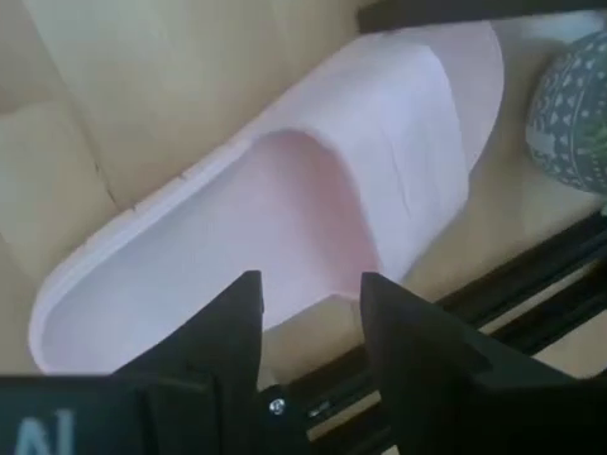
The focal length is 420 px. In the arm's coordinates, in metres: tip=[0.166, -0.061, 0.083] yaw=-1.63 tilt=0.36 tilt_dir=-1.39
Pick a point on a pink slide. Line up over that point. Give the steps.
Pink slide: at (269, 196)
Where the gripper would land: (238, 221)
Error right in the picture ≈ 0.013 m
Error up in the picture ≈ 0.011 m
Picture right, in the arm's axes = (cos(yaw), sin(yaw)) = (cos(-1.63), sin(-1.63)) = (-0.059, -0.998)
Picture up, in the arm's axes = (-sin(yaw), cos(yaw)) = (0.998, -0.059)
Move = error right * picture right + error up * picture up = 0.013 * (-0.059, -0.998) + 0.011 * (0.998, -0.059) = (0.010, -0.014) m
New position = tip + move = (0.166, -0.061) + (0.010, -0.014) = (0.176, -0.075) m
Length of the move = sqrt(0.010^2 + (-0.014)^2) = 0.017 m
Lined up to begin with (within 0.02 m)? 0.017 < 0.02, so yes
